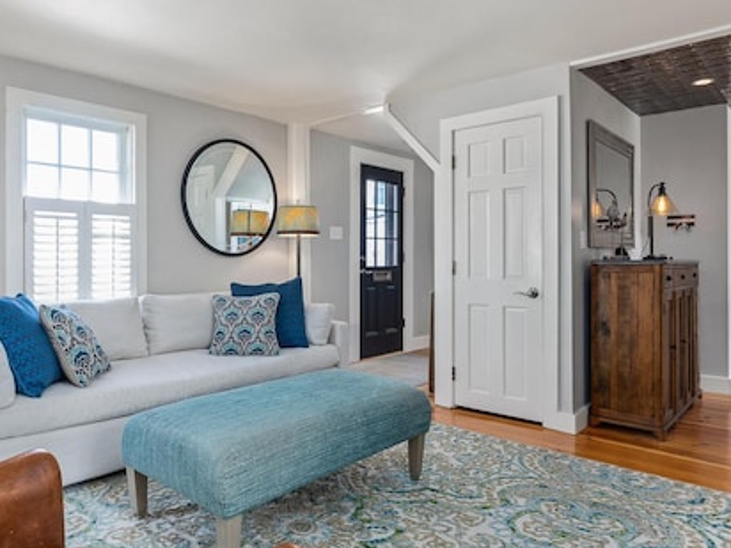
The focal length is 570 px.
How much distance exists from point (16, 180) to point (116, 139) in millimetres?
786

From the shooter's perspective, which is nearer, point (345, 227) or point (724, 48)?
point (724, 48)

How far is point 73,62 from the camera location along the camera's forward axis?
3311 mm

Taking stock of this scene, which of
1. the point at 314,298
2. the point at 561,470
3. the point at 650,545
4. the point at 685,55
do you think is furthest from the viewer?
the point at 314,298

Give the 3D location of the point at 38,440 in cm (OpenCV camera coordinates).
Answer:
(-148, 75, 244)

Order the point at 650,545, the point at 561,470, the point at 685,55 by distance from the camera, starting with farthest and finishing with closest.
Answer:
the point at 685,55 → the point at 561,470 → the point at 650,545

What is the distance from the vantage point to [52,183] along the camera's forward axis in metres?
3.42

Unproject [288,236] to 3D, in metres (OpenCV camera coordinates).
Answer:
(-0.69, -0.33, 4.93)

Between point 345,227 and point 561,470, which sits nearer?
point 561,470

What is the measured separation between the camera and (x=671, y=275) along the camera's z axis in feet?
12.2

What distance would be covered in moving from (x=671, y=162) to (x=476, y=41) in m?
2.57

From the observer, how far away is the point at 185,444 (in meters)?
1.95

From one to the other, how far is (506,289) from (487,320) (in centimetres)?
25

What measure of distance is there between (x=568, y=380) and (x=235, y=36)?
2856mm

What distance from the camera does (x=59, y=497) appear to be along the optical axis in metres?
1.30

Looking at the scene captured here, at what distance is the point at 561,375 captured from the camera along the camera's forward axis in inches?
145

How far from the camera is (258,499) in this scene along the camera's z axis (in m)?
1.93

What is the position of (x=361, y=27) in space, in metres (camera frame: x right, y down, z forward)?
(-0.03, -1.33, 3.01)

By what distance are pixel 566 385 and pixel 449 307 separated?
2.99 ft

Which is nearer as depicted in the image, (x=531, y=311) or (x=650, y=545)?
(x=650, y=545)

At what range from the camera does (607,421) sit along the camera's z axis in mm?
3738

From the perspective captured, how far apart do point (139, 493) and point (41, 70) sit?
8.73ft

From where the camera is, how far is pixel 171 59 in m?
3.34
